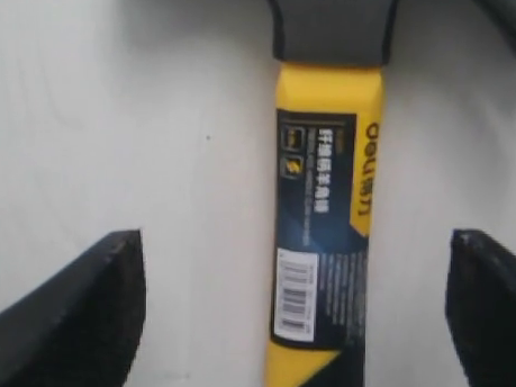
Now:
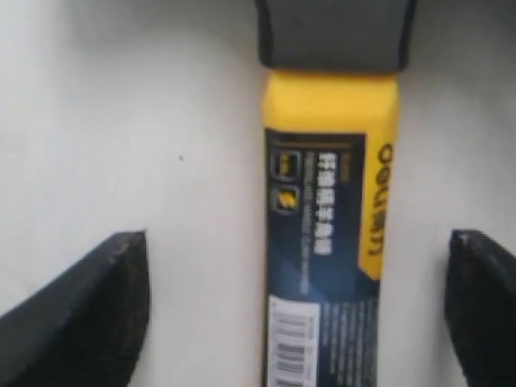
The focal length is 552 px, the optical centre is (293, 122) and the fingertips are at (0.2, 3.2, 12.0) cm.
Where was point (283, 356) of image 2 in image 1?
[288, 299]
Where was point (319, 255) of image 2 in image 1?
[318, 213]
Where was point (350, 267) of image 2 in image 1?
[343, 224]
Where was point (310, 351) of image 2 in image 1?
[310, 295]
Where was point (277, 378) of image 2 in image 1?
[282, 319]
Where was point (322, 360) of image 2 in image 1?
[319, 303]
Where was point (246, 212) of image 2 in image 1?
[261, 185]
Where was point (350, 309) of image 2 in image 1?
[343, 259]
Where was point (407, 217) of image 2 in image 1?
[395, 194]
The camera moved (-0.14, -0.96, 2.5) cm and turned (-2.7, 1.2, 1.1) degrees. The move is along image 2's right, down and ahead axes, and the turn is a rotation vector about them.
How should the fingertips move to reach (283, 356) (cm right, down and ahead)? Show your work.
In image 1: (288, 299)
Lens distortion: small
Corrected for the turn = (288, 299) rotated by (2.7, -1.2, -1.1) degrees = (280, 271)
Shift in y = 271 - 356 = -85 px
Pixels from centre = 271 - 122 = 149 px
Depth = (focal length * move down - pixels from centre * move ahead) / shift = (552 * (-0.96) - 149 * 2.5) / (-85) = (-529.92 - 372.5) / (-85) = -902.42 / (-85) = 10.6 cm
Right of the camera = (x - centre x) * depth / focal length = (283 - 293) * 10.6 / 552 = -0.2 cm
Down from the camera = (y - centre y) * depth / focal length = (356 - 122) * 10.6 / 552 = 4.5 cm
From the fingertips = (right, down, depth) - fingertips = (-0.2, 4.5, 10.6) - (0.2, 3.2, 12.0) = (-0.4, 1.3, -1.4) cm
Between the fingers? yes
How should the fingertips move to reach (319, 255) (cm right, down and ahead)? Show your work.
In image 1: (318, 213)
Lens distortion: small
Corrected for the turn = (318, 213) rotated by (2.7, -1.2, -1.1) degrees = (308, 186)
Shift in y = 186 - 255 = -69 px
Pixels from centre = 186 - 122 = 64 px
Depth = (focal length * move down - pixels from centre * move ahead) / shift = (552 * (-0.96) - 64 * 2.5) / (-69) = (-529.92 - 160) / (-69) = -689.92 / (-69) = 10.0 cm
Right of the camera = (x - centre x) * depth / focal length = (319 - 293) * 10.0 / 552 = 0.5 cm
Down from the camera = (y - centre y) * depth / focal length = (255 - 122) * 10.0 / 552 = 2.4 cm
From the fingertips = (right, down, depth) - fingertips = (0.5, 2.4, 10.0) - (0.2, 3.2, 12.0) = (0.3, -0.8, -2.0) cm
Between the fingers? maybe
